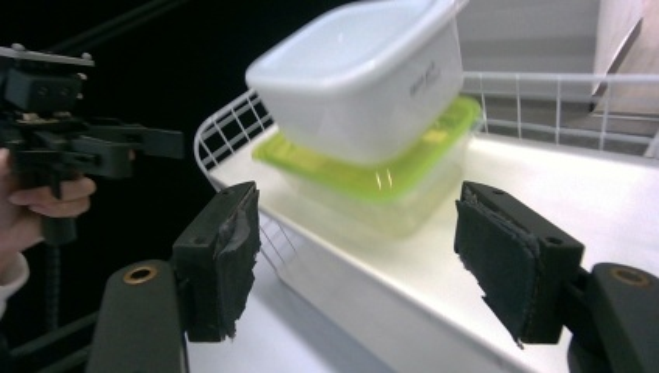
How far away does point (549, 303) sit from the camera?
7.2 centimetres

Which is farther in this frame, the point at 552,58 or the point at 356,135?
the point at 552,58

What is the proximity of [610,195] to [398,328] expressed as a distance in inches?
9.68

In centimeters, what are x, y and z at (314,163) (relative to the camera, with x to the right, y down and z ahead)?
(-1.0, -1.6, 23.9)

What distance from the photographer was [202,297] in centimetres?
7.3

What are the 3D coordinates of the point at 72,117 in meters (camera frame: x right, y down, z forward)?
(-0.217, -0.058, 0.284)

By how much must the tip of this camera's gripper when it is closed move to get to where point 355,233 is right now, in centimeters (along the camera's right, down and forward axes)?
(1.0, 2.7, 12.5)

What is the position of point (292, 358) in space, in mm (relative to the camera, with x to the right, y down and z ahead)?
(-43, 206, 402)

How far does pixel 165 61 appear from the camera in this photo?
107.8cm

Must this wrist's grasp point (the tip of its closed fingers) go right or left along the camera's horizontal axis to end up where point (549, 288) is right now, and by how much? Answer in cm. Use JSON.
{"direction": "right", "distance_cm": 3.8}

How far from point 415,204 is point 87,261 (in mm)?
1225

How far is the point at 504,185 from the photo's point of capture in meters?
0.23

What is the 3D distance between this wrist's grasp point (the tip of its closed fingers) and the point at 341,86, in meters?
0.09

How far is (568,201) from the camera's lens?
0.20m

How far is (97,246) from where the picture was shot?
1.08 metres

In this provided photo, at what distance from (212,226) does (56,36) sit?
118.0 cm

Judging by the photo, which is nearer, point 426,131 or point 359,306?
point 426,131

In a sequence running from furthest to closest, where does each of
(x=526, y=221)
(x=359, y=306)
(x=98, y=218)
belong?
(x=98, y=218) → (x=359, y=306) → (x=526, y=221)

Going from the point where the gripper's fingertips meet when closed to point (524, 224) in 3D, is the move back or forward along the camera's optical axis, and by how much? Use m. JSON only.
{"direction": "back", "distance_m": 0.036}

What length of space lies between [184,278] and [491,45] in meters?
1.44

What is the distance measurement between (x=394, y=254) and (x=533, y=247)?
144 millimetres

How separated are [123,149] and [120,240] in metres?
1.05

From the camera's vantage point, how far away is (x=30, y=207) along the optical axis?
0.28 m

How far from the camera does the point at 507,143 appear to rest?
0.841 ft

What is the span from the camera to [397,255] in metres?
0.21

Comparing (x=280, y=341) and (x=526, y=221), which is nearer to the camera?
(x=526, y=221)

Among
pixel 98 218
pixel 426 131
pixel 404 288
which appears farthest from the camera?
pixel 98 218
